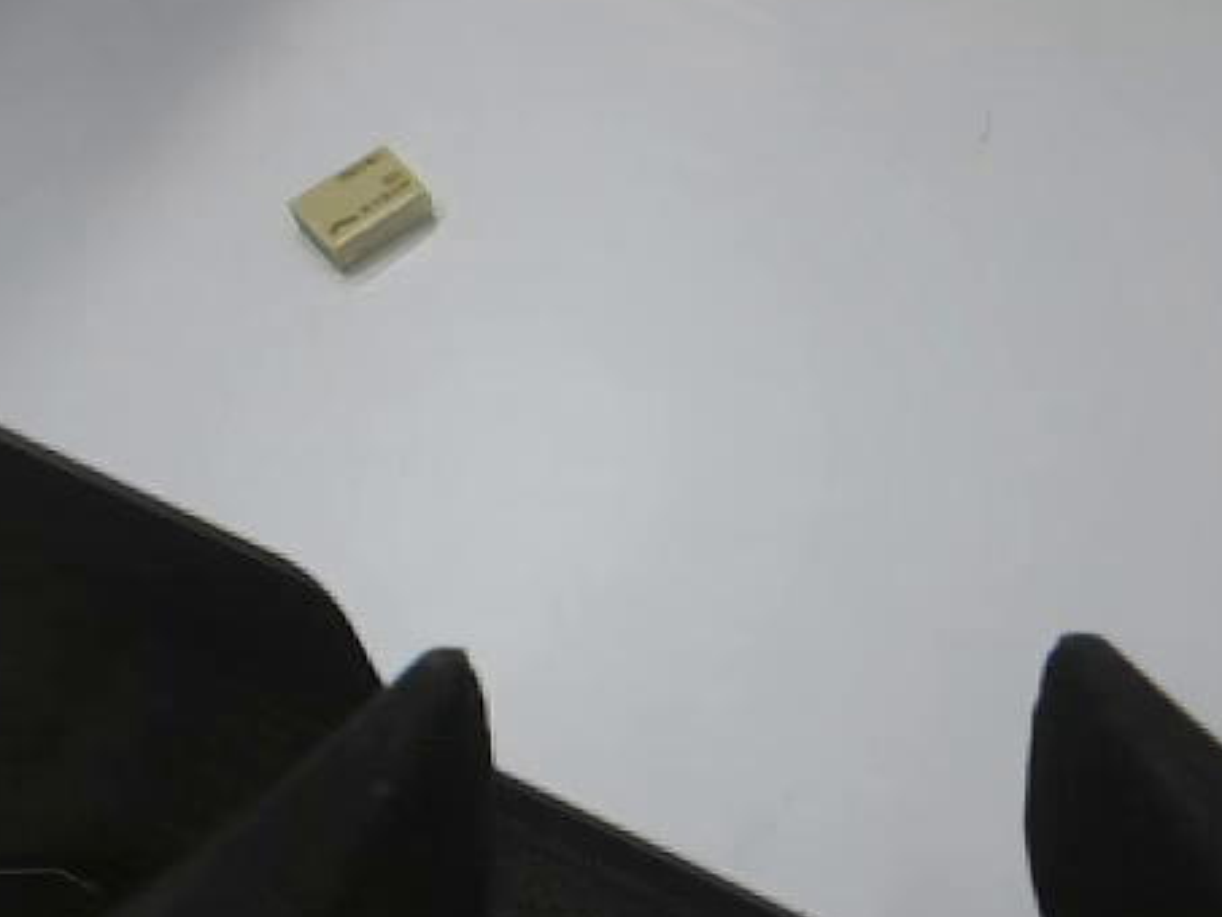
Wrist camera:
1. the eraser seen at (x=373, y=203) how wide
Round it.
3 centimetres
